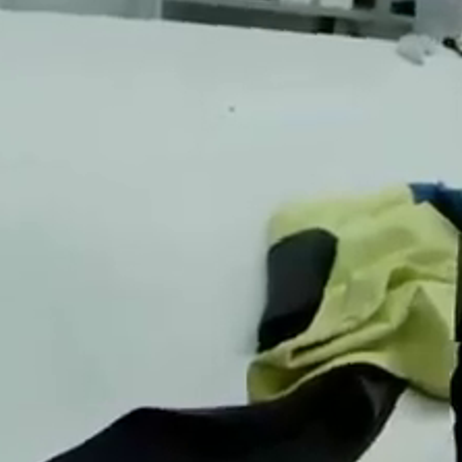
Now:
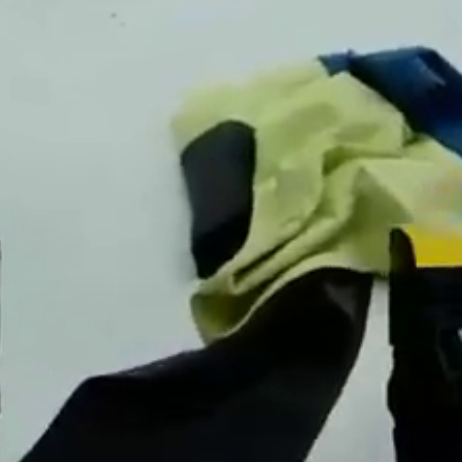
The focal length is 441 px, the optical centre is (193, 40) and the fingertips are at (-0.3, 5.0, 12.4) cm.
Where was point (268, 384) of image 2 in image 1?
[298, 443]
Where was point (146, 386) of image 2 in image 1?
[187, 422]
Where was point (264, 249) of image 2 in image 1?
[321, 337]
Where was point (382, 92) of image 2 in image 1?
[456, 224]
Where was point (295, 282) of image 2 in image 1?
[339, 369]
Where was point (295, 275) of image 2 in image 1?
[341, 363]
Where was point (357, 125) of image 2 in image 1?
[427, 251]
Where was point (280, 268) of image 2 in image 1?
[331, 355]
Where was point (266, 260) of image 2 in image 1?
[321, 345]
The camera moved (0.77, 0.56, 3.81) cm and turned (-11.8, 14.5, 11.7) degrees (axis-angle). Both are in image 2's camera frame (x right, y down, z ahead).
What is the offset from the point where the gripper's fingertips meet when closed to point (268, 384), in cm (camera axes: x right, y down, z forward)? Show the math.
In image 1: (298, 443)
Lens distortion: too large to triangulate
Estimated depth ≈ 13.2 cm
Right of the camera ≈ 2.9 cm
Down from the camera ≈ 13.5 cm
Offset = (right, down, depth) - fingertips = (2.9, 13.5, 13.2) - (-0.3, 5.0, 12.4) = (3.2, 8.5, 0.8) cm
If I closed now, would that point be between the fingertips? no
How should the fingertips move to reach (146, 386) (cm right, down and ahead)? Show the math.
In image 1: (187, 422)
Lens distortion: too large to triangulate
Estimated depth ≈ 13.1 cm
Right of the camera ≈ -1.9 cm
Down from the camera ≈ 13.4 cm
Offset = (right, down, depth) - fingertips = (-1.9, 13.4, 13.1) - (-0.3, 5.0, 12.4) = (-1.6, 8.4, 0.7) cm
If I closed now, would that point be between the fingertips? no
